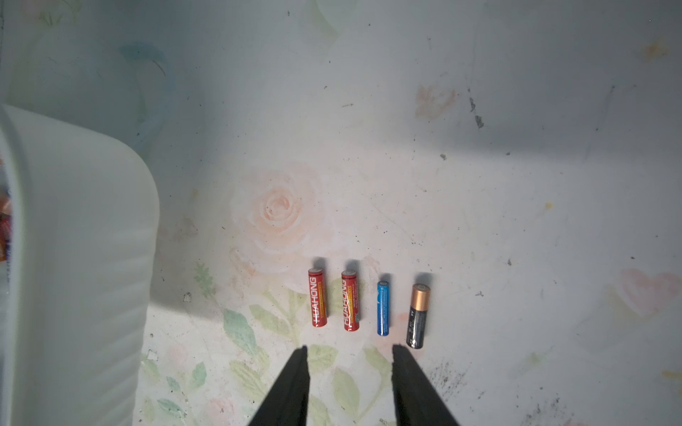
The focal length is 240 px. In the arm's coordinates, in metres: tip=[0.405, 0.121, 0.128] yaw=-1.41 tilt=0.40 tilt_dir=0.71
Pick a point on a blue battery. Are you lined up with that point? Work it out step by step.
Blue battery: pixel (382, 286)
Going straight down, the gripper lands at: (371, 262)
Gap right in the image ≈ 0.010 m
Gap up in the image ≈ -0.017 m
Image right, in the arm's axes = (cos(yaw), sin(yaw)) = (cos(-1.41), sin(-1.41)) = (0.160, -0.987)
Image up, in the arm's axes = (-sin(yaw), cos(yaw)) = (0.987, 0.160)
Move = gap right · image right + gap up · image up = 0.010 · (0.160, -0.987) + (-0.017) · (0.987, 0.160) = (-0.015, -0.013) m
Goal = tip + move = (0.405, 0.121) + (-0.015, -0.013) = (0.390, 0.108) m
Length of the move = √((-0.015)² + (-0.013)²) = 0.01985 m
Lined up (within 0.02 m)? 0.01985 < 0.02, so yes
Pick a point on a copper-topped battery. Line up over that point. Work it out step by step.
Copper-topped battery: pixel (420, 289)
Going straight down, the gripper lands at: (371, 262)
Gap right in the image ≈ 0.040 m
Gap up in the image ≈ -0.016 m
Image right, in the arm's axes = (cos(yaw), sin(yaw)) = (cos(-1.41), sin(-1.41)) = (0.160, -0.987)
Image up, in the arm's axes = (-sin(yaw), cos(yaw)) = (0.987, 0.160)
Move = gap right · image right + gap up · image up = 0.040 · (0.160, -0.987) + (-0.016) · (0.987, 0.160) = (-0.009, -0.042) m
Goal = tip + move = (0.405, 0.121) + (-0.009, -0.042) = (0.396, 0.079) m
Length of the move = √((-0.009)² + (-0.042)²) = 0.043 m
Lined up before the move (within 0.02 m)? 0.043 ≥ 0.02, so no
